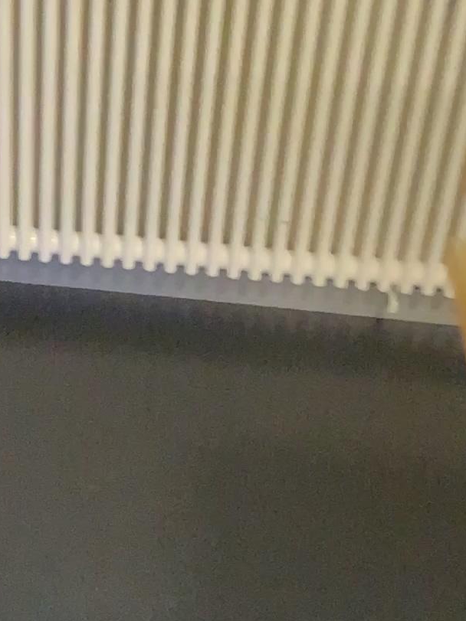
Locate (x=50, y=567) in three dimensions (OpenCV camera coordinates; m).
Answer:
(-0.29, 0.42, 1.94)

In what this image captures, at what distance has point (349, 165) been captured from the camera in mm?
2551

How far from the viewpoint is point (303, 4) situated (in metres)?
2.38

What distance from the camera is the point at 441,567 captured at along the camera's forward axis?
2053 millimetres

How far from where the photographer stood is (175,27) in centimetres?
241

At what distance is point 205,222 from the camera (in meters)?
2.61

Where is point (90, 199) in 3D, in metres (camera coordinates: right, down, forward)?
(-0.30, -0.24, 2.59)

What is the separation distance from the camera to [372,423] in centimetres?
240

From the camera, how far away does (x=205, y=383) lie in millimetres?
2476

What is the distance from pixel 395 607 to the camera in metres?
1.95

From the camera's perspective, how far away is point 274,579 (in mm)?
1982
